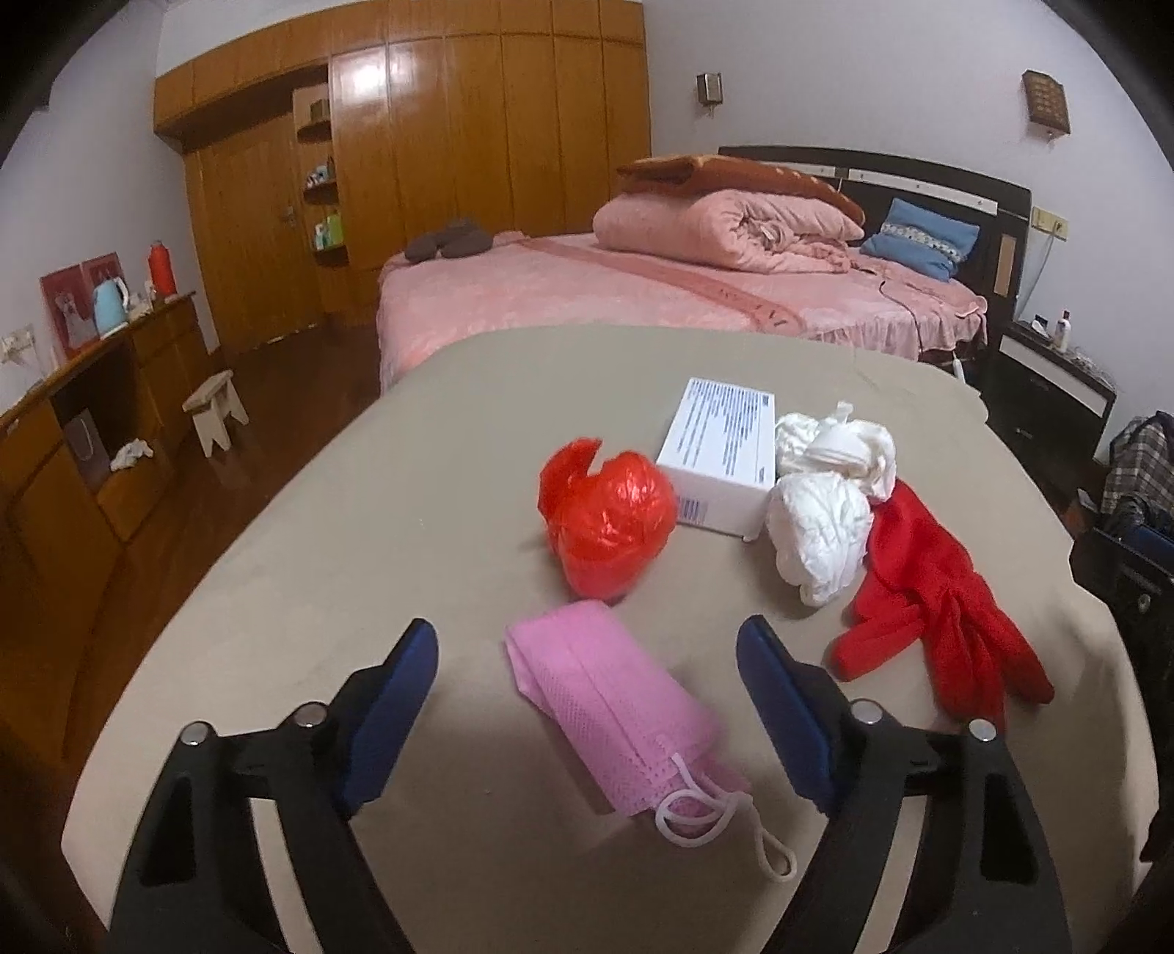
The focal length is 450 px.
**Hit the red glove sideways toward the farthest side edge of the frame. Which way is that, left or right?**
left

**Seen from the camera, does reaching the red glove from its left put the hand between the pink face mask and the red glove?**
yes

